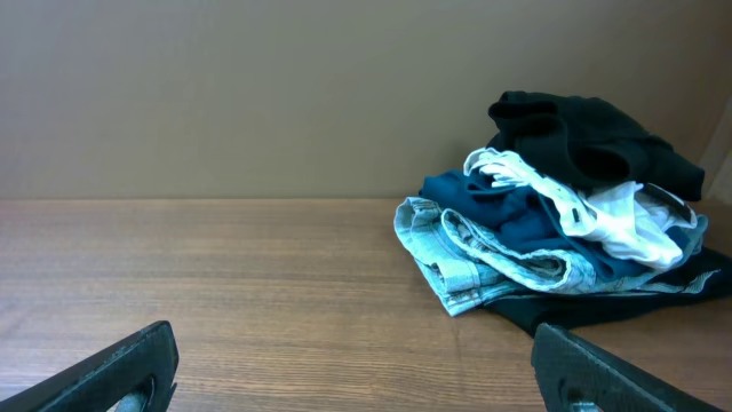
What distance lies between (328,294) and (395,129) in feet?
0.96

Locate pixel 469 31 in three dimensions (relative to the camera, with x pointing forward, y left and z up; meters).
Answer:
(0.520, -0.150, 0.244)

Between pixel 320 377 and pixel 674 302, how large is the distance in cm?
35.6

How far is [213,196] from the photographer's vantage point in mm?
652

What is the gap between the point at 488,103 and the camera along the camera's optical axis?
22.26 inches

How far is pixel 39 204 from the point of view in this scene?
651 mm

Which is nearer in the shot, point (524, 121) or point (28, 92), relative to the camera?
point (524, 121)

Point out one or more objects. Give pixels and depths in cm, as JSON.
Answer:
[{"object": "plain wall", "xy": [230, 92], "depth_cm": 56.6}]

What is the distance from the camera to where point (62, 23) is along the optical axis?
529 millimetres

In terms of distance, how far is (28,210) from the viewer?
2.059ft

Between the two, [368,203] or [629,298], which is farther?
[368,203]

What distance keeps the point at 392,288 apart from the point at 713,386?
279mm

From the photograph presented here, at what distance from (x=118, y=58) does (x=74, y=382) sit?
0.63 metres

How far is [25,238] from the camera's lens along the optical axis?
54.0 centimetres

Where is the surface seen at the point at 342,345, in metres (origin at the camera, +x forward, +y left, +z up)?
(0.344, 0.019, -0.130)

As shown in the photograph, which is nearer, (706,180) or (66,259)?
(66,259)

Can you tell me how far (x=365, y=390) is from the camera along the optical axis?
0.30m

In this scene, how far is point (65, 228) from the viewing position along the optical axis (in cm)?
56.8
